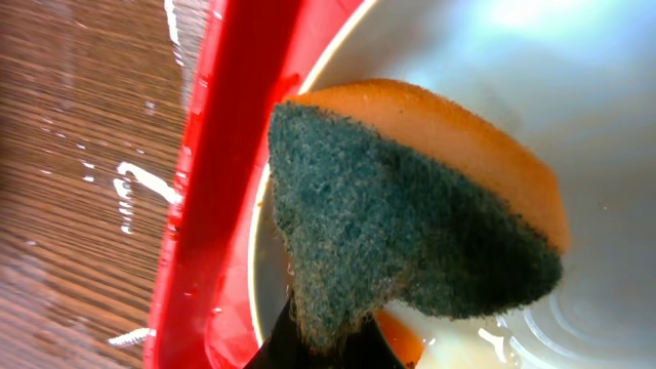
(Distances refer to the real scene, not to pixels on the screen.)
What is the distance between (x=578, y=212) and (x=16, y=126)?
16.9 cm

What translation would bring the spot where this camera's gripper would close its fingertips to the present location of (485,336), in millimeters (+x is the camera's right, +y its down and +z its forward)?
(49, 13, 6)

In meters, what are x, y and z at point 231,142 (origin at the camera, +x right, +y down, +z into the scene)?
(-0.025, -0.011, 0.086)

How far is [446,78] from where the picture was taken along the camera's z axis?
3.11 inches

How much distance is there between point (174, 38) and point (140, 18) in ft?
0.035

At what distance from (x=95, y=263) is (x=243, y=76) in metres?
0.097

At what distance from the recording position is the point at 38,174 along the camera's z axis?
0.371 feet

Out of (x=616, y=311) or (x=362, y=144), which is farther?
(x=616, y=311)

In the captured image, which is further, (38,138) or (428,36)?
(38,138)

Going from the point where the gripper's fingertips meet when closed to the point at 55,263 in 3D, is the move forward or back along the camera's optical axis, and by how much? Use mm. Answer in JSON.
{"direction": "forward", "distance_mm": 31}

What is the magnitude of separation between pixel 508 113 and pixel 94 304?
0.158 metres

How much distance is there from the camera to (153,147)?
0.101m

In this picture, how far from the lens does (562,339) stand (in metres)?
0.096

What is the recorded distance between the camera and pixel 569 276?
8.9 cm

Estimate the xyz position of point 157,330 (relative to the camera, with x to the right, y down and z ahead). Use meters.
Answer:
(-0.054, 0.045, 0.103)

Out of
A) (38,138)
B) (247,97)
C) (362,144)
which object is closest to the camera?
(362,144)

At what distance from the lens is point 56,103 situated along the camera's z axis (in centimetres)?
10.2

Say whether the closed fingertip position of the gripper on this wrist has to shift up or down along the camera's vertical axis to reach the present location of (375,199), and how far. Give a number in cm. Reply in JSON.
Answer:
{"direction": "up", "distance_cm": 3.1}

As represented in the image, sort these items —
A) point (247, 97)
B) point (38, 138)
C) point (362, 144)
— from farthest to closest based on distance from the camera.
point (38, 138) → point (247, 97) → point (362, 144)

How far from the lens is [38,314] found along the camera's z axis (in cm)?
13.8

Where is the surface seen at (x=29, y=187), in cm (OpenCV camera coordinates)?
(-10.5, 0.0, 11.6)

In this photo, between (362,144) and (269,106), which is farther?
(269,106)

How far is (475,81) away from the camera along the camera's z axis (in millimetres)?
78

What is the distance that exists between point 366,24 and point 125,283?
122 mm

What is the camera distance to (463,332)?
102 millimetres

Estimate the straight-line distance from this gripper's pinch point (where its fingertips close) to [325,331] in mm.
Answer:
32
